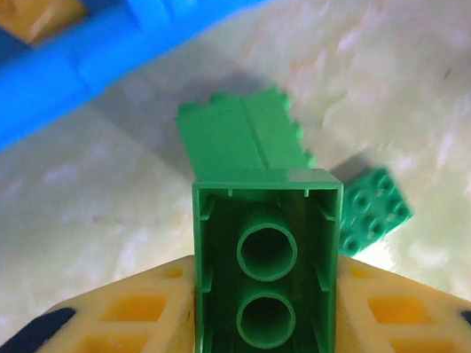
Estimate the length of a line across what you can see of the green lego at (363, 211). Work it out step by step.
Actual size ≈ 3.3 cm
Opposite edges: (346, 184), (380, 238)
Apparent size = √((380 - 346)² + (238 - 184)²) = 64 px
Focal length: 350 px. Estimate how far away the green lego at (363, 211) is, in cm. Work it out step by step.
Depth = focal length × actual size / apparent size = 350 × 3.3 / 64 = 18.0 cm
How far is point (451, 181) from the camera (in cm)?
21.2
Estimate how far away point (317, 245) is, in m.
0.089
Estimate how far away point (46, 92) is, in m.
0.138
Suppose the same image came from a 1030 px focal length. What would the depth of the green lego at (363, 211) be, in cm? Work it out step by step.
Depth = focal length × actual size / apparent size = 1030 × 3.3 / 64 = 53.1 cm
